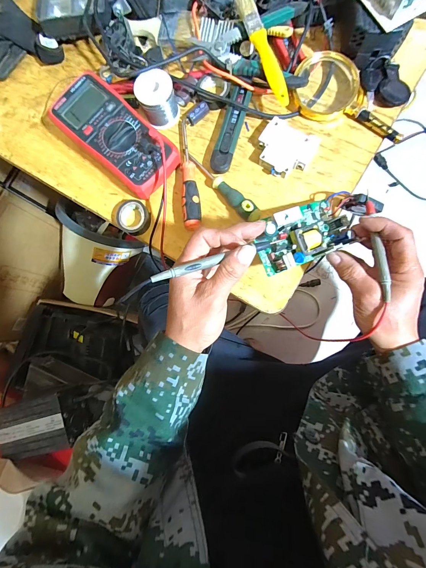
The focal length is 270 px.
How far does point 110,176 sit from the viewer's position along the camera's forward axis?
41.6 cm

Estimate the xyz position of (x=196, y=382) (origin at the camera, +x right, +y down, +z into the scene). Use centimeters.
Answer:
(-1.8, 11.0, 30.8)

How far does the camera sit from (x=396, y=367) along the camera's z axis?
298mm

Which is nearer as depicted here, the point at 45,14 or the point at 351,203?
the point at 351,203

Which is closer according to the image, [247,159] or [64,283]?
[247,159]

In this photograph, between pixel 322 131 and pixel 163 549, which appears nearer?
pixel 163 549

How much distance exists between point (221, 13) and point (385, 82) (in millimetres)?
260

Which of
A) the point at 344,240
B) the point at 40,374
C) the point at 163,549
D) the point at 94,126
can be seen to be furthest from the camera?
the point at 40,374

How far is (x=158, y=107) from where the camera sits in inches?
15.35

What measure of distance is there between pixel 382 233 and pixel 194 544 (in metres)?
0.355

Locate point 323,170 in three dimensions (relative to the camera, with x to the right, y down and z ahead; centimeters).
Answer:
(15.6, -16.1, 38.9)

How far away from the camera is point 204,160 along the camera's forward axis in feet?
1.336

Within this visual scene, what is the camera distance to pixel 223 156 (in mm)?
384

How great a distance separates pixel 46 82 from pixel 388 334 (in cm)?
62.5

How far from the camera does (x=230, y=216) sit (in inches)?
15.44

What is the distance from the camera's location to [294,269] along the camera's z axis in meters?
0.369

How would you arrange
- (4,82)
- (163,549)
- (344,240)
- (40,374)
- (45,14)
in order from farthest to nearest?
(40,374), (4,82), (45,14), (344,240), (163,549)

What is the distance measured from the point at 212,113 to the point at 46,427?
657mm

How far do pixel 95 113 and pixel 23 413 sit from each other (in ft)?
1.923

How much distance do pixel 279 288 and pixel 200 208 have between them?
157 mm

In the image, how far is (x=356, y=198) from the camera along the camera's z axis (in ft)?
1.130

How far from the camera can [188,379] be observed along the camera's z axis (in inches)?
11.53

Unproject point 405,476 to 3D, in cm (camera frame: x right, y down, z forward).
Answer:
(22.4, 22.4, 31.9)
